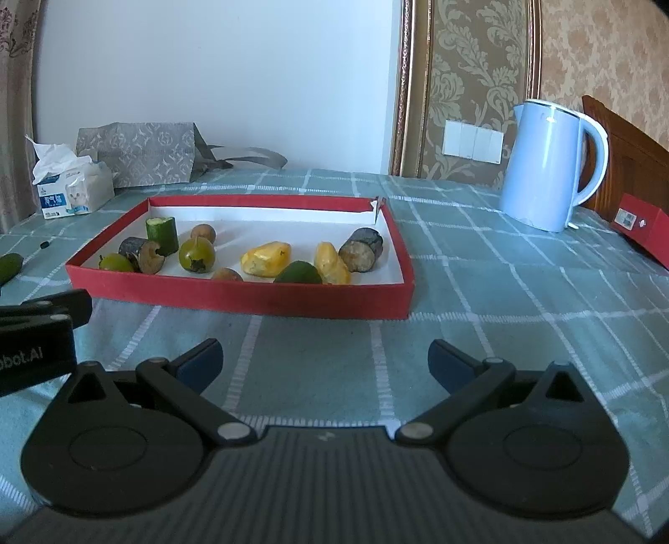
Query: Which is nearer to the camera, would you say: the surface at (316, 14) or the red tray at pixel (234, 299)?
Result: The red tray at pixel (234, 299)
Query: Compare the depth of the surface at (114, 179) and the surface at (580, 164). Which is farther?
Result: The surface at (114, 179)
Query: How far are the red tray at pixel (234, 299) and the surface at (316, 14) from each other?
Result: 80.3 centimeters
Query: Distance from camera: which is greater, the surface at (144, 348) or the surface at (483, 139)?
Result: The surface at (483, 139)
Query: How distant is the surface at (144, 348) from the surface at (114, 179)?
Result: 47.8 centimeters
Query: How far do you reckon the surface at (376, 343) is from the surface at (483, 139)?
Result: 72.1 centimeters
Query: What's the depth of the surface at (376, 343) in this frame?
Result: 22.2 centimeters
